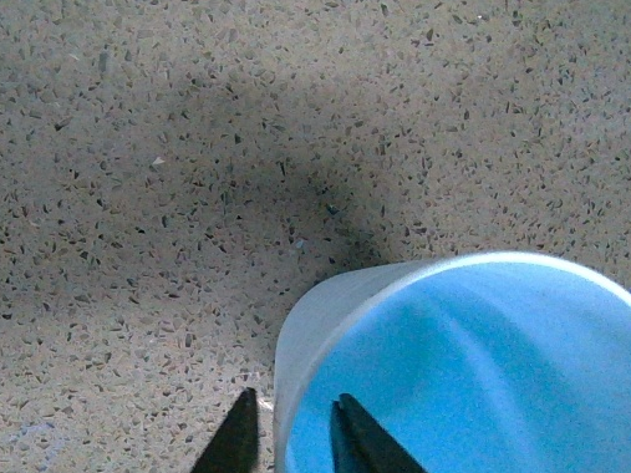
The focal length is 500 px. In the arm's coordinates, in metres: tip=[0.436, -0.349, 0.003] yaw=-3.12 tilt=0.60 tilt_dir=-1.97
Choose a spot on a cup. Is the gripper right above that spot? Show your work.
Cup: pixel (476, 410)
Where the gripper would land: (220, 372)
Gap right in the image ≈ 0.065 m
Gap up in the image ≈ -0.006 m
Image right, in the arm's axes = (cos(yaw), sin(yaw)) = (cos(-3.12), sin(-3.12)) = (-1.000, -0.022)
Image up, in the arm's axes = (-sin(yaw), cos(yaw)) = (0.022, -1.000)
Move = gap right × image right + gap up × image up = 0.065 × (-1.000, -0.022) + (-0.006) × (0.022, -1.000) = (-0.065, 0.005) m
Target = tip + move = (0.436, -0.349) + (-0.065, 0.005) = (0.371, -0.344) m
Length of the move = √((-0.065)² + 0.005²) = 0.065 m
Lined up (within 0.02 m)? 0.065 ≥ 0.02, so no
